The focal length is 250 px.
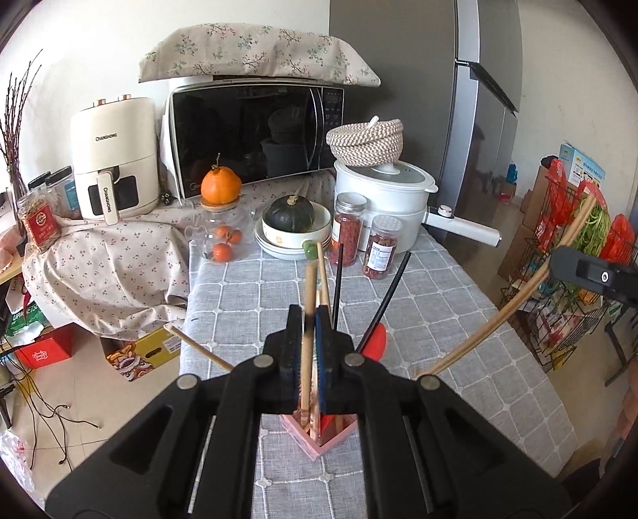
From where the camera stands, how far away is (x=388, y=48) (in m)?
0.548

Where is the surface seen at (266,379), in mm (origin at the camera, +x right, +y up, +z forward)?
(-13, -41, 71)

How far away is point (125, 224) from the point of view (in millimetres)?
444

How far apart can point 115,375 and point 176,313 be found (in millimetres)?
340

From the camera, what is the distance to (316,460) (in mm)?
210

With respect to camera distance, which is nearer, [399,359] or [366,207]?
[399,359]

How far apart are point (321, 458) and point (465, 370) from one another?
0.851ft

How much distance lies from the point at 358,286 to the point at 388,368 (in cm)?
18.1

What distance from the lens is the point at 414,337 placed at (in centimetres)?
36.7

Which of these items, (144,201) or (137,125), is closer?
(137,125)

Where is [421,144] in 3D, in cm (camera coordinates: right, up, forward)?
(33.3, 31.5, 62.0)

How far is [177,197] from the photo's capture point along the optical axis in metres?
0.545

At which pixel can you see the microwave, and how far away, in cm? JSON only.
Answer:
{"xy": [255, 135], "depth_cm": 51.5}

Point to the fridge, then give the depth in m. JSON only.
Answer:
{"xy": [490, 119], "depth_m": 0.528}

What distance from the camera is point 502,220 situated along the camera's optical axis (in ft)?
5.155

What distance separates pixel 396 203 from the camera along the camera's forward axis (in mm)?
454

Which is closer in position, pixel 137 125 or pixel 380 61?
pixel 137 125

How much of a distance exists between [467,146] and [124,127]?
829 mm

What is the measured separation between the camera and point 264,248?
513 millimetres
